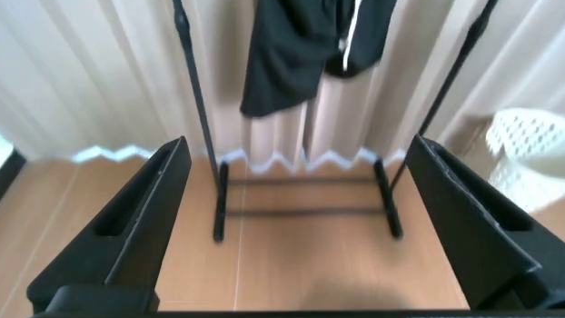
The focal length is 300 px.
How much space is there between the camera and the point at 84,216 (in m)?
1.316

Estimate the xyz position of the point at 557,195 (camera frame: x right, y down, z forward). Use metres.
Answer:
(1.065, 0.143, 1.158)

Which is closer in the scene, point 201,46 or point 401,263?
point 201,46

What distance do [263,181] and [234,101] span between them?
424mm

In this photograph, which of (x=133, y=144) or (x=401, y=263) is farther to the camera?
(x=133, y=144)

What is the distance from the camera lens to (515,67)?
43.16 inches

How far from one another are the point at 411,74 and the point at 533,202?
2.419ft

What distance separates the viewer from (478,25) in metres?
0.736

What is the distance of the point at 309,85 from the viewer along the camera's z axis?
2.623 feet

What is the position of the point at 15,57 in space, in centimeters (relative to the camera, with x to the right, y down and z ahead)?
(-95.8, -36.4, 105.1)

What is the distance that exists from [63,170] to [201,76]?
97.2 cm

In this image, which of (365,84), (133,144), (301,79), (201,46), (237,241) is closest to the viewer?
(301,79)

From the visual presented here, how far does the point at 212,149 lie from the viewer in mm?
1087

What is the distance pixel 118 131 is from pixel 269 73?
1.047 metres

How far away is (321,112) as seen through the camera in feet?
3.931

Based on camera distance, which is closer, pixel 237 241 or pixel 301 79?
pixel 301 79

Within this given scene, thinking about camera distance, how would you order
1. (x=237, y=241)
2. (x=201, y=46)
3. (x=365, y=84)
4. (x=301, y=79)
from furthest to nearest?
1. (x=237, y=241)
2. (x=365, y=84)
3. (x=201, y=46)
4. (x=301, y=79)

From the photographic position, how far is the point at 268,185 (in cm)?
143.3

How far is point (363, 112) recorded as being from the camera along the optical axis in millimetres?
1210

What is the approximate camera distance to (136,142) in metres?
1.461

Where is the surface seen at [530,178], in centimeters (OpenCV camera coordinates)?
(91.5, 7.2, 110.3)

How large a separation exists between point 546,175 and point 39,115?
228.7 centimetres

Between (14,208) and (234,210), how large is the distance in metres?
1.006
